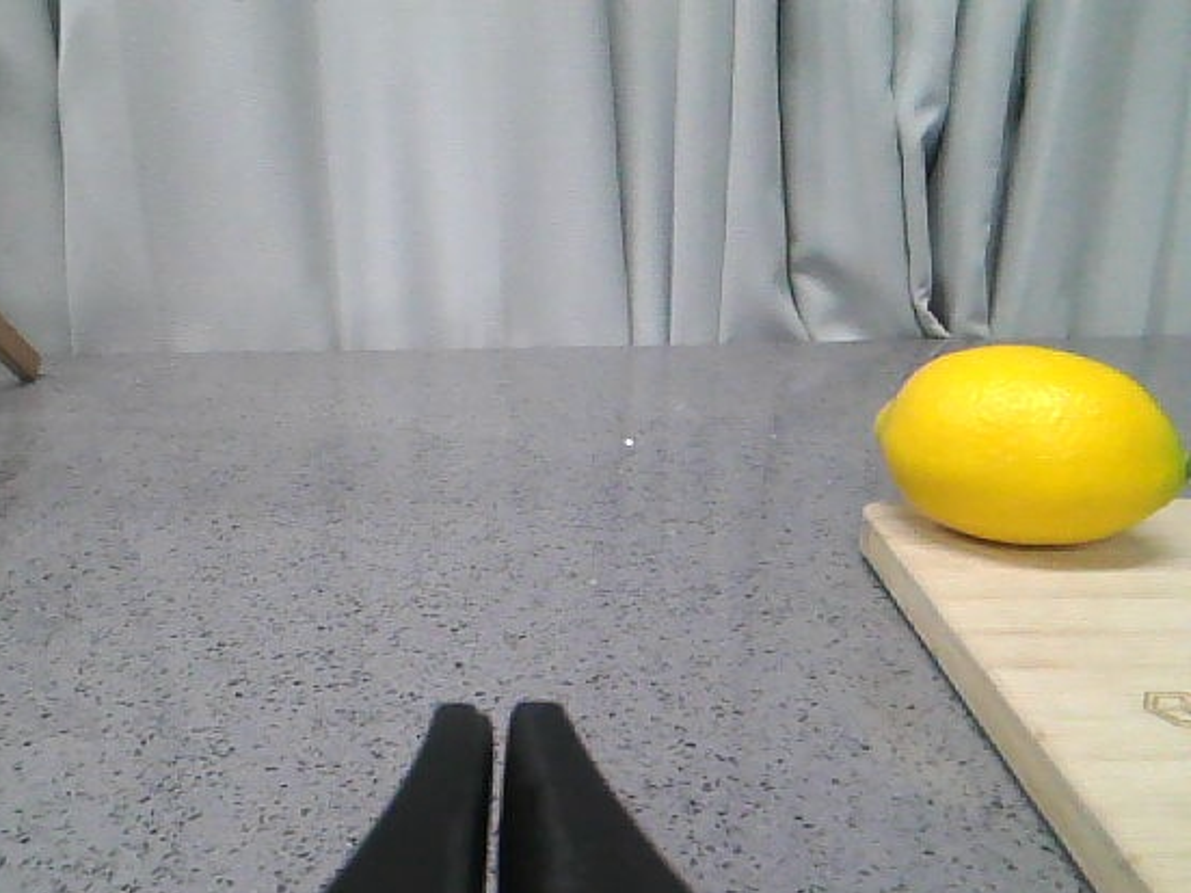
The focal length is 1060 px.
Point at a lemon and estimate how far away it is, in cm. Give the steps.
Position in the image: (1034, 444)
Opposite edges: (1031, 347), (1031, 545)
Size in pixels = 545 - 347 = 198 px
Real size ~ 6.3 cm
Depth = focal length * real size / size in pixels = 1060 * 6.3 / 198 = 33.7 cm
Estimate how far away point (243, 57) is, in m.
0.649
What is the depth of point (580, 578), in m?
0.381
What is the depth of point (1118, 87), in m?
0.655
